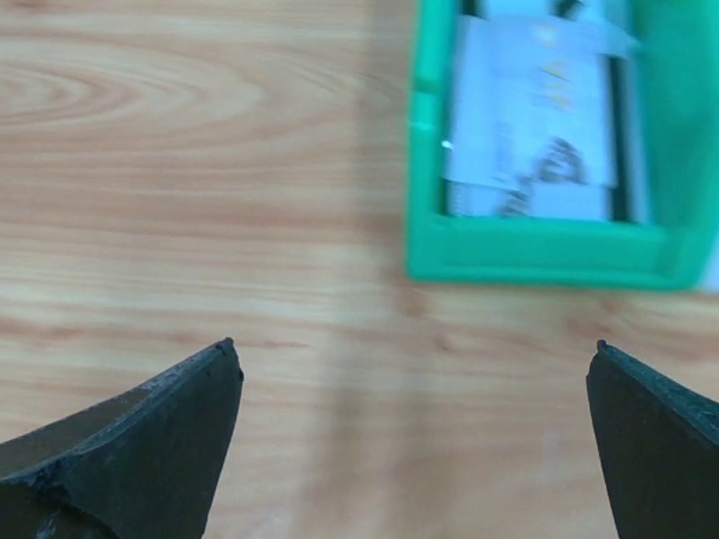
<question>Is the camera closer to the spot at pixel column 422, row 337 than to the spot at pixel column 595, row 376? Return a boolean.</question>
<answer>False</answer>
<question>Using depth, how far is the spot at pixel column 422, row 337 from the spot at pixel column 273, row 483?</question>
<answer>88 mm.</answer>
<question>How far away does the spot at pixel column 507, row 486 sit from the point where this was shot?</question>
<answer>242 mm.</answer>
